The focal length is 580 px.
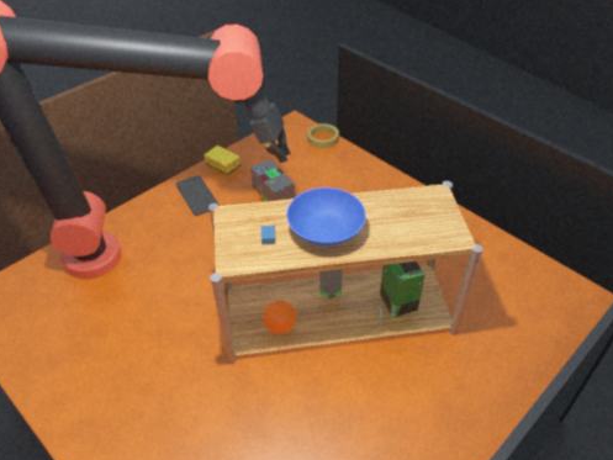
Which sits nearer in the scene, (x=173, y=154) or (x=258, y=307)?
(x=258, y=307)

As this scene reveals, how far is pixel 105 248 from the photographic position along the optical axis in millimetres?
1461

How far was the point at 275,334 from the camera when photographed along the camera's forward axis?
129.3 cm

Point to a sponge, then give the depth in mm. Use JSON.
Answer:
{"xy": [222, 160], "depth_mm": 1705}

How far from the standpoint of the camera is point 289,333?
1295mm

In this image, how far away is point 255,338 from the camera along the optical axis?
128.7cm

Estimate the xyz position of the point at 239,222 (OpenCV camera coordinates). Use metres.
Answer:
(-0.133, -0.015, 1.175)

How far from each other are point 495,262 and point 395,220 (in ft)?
1.395

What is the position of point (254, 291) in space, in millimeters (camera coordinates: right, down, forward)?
(-122, 146, 1381)

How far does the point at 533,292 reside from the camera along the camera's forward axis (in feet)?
4.546

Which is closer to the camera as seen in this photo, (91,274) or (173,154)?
(91,274)

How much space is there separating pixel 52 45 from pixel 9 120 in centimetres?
18.6

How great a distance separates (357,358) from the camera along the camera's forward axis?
1.266 m

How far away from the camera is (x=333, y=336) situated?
4.225 ft

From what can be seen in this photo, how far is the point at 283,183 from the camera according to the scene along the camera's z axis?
158.0 centimetres

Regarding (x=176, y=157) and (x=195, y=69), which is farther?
(x=176, y=157)

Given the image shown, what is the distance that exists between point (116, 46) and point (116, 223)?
1.977 feet

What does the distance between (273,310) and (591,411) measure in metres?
1.535

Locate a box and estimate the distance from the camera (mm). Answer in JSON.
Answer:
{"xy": [271, 181], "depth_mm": 1584}
